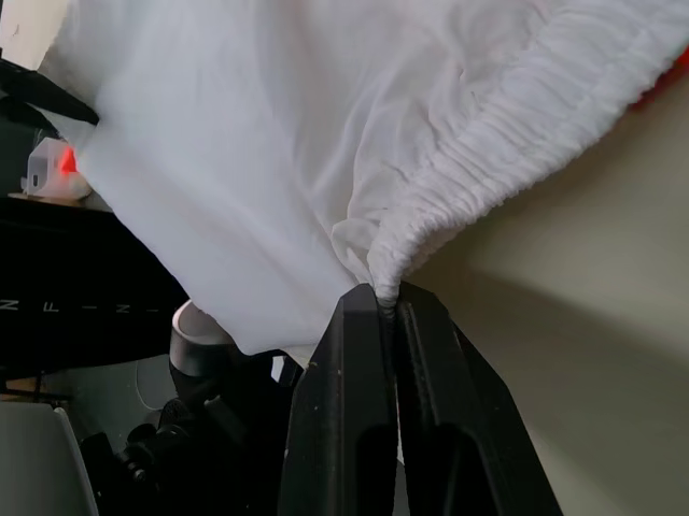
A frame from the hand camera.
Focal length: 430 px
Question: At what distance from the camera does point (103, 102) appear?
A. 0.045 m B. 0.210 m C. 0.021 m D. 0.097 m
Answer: B. 0.210 m

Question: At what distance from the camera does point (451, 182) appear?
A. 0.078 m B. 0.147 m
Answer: A. 0.078 m

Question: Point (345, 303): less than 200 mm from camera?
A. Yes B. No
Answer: A. Yes

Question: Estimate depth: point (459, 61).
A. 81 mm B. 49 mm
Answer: A. 81 mm

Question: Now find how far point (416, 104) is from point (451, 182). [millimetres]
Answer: 20 mm

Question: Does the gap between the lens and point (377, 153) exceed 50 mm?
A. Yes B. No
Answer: A. Yes

